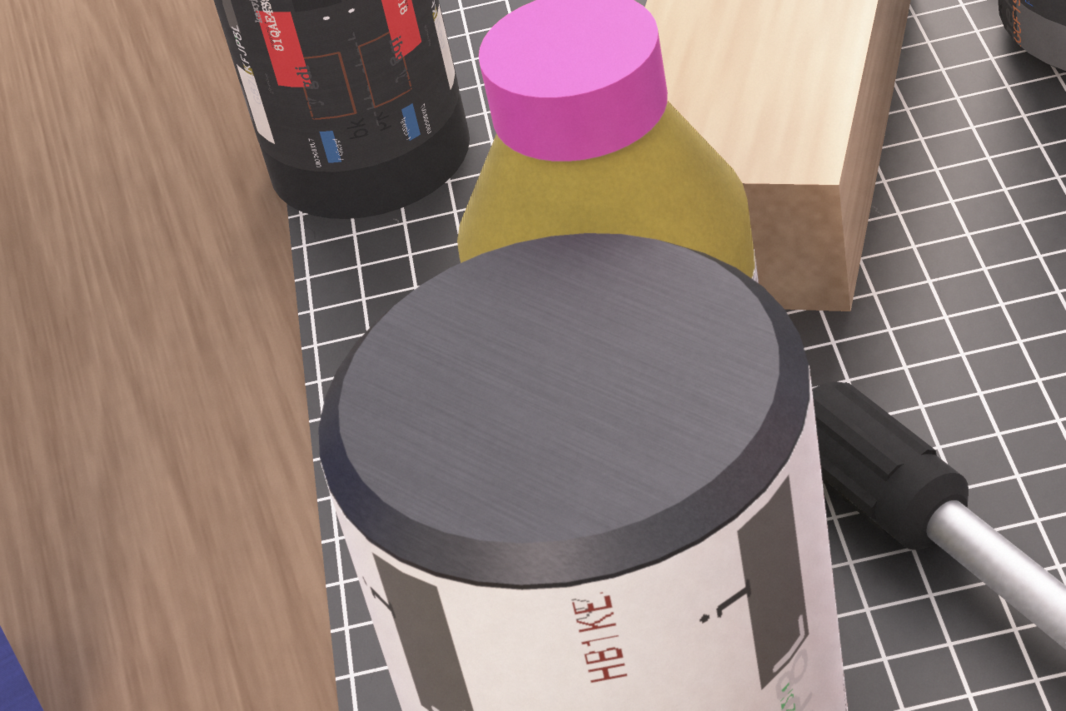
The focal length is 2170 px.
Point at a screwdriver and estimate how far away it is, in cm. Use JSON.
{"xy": [924, 501], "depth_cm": 41.8}
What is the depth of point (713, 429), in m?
0.308
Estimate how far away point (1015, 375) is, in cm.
46.1
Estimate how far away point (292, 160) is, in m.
0.532
